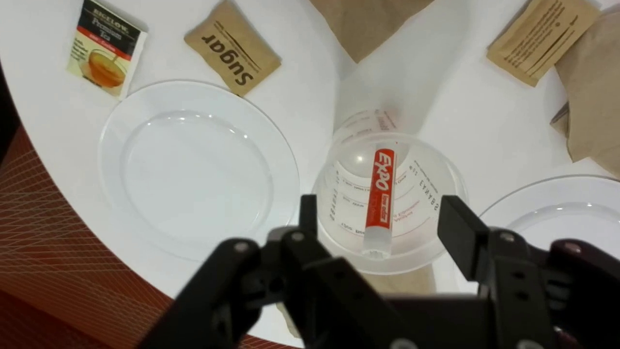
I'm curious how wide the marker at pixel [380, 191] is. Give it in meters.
about 0.015 meters
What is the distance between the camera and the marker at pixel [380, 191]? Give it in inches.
about 9.5 inches
